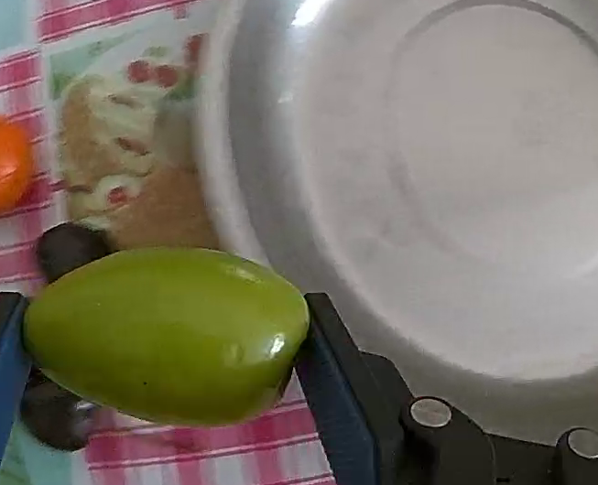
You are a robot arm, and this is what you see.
[INFO] distance camera to point <256, 297>: 0.101 m
[INFO] extra camera distance point <315, 285> compared to point <220, 270>: 0.069 m
[INFO] point <255, 221> distance from viewpoint: 0.160 m
